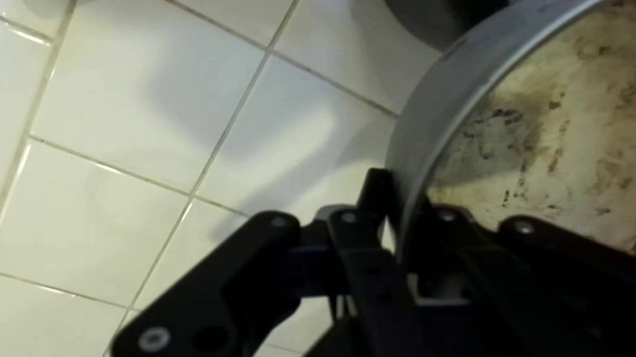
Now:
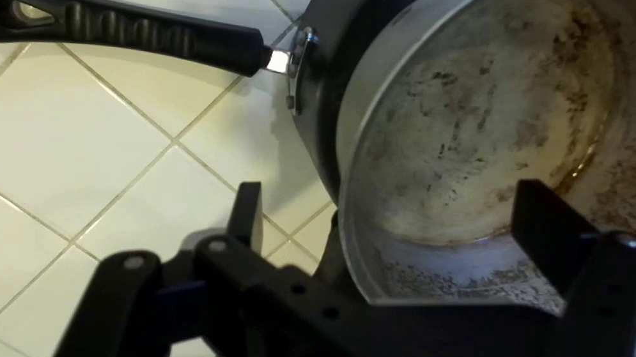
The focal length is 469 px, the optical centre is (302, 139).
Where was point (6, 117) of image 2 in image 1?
[85, 78]
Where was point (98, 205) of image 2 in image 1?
[202, 148]
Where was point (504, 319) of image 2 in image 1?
on the gripper
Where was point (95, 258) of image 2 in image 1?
[213, 205]
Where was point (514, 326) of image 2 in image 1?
on the gripper
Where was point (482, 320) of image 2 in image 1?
on the gripper
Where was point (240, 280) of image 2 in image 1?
on the gripper
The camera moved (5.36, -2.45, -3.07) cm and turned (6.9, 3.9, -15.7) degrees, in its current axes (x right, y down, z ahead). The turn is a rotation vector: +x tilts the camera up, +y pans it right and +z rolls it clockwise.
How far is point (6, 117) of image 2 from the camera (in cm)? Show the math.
Match in image 1: (85, 78)
Lens distortion: small
With the camera's turn undone = (85, 78) rotated by (-6.9, -3.9, 15.7) degrees = (67, 71)
Shift in x = 67 - 6 = 61 px
Pixels from centre = 67 - 302 = -235 px
Depth = (focal length * move right - pixels from centre * move ahead) / shift = (469 * 5.36 - (-235) * (-3.07)) / 61 = (2513.84 - 721.45) / 61 = 1792.39 / 61 = 29.4 cm
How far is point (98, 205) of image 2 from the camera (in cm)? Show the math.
Match in image 1: (202, 148)
Lens distortion: small
With the camera's turn undone = (202, 148) rotated by (-6.9, -3.9, 15.7) degrees = (161, 172)
Shift in x = 161 - 98 = 63 px
Pixels from centre = 161 - 302 = -141 px
Depth = (focal length * move right - pixels from centre * move ahead) / shift = (469 * 5.36 - (-141) * (-3.07)) / 63 = (2513.84 - 432.87) / 63 = 2080.97 / 63 = 33.0 cm
